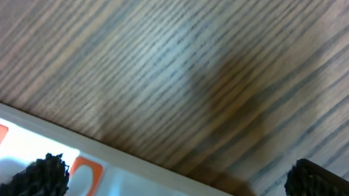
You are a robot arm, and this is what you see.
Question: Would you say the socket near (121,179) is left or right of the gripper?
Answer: left

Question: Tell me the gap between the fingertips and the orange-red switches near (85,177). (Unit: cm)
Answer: 5.0

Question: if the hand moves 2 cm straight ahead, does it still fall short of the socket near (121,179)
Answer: No.

